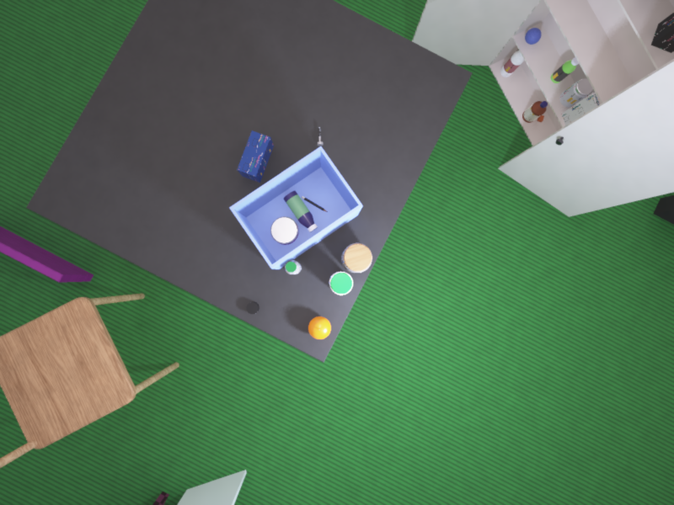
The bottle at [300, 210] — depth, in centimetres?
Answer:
116
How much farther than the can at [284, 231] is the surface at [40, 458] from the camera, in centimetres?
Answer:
67
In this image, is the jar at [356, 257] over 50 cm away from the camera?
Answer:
Yes.
